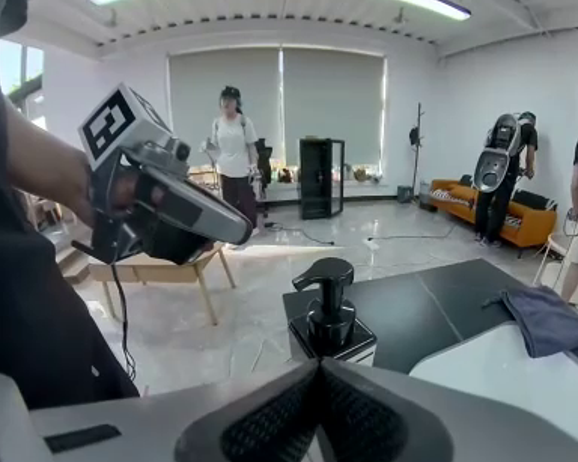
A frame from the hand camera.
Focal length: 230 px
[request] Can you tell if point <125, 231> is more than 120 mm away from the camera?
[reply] yes
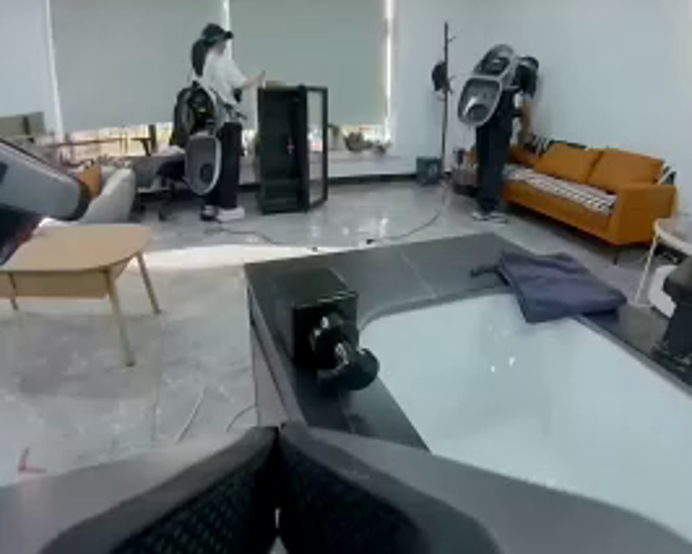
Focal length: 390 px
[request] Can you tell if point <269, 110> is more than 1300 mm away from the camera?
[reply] yes
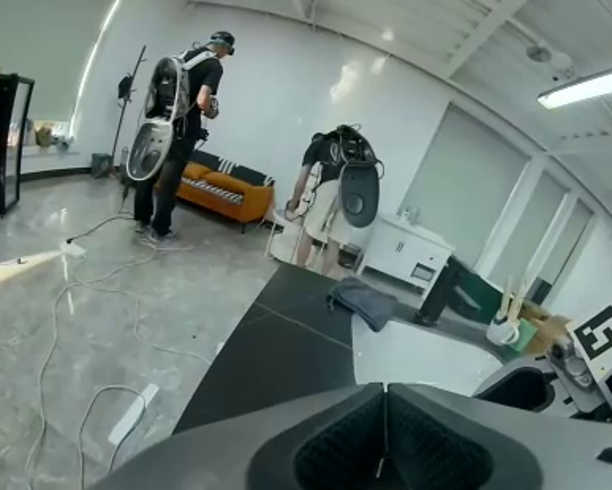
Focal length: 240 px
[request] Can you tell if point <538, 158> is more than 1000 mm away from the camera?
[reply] yes
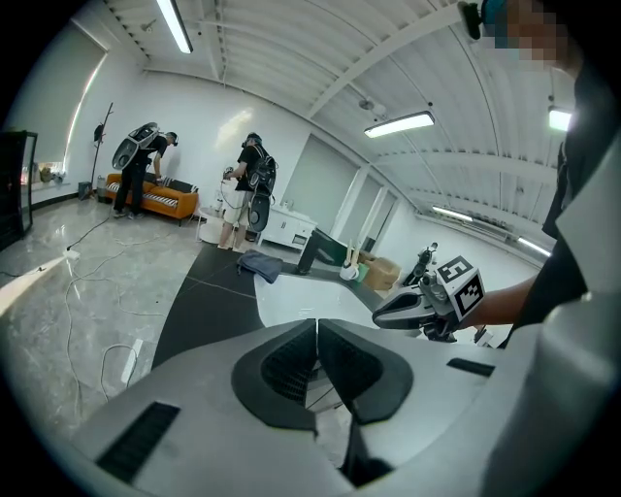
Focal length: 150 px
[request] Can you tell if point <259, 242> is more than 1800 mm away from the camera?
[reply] yes
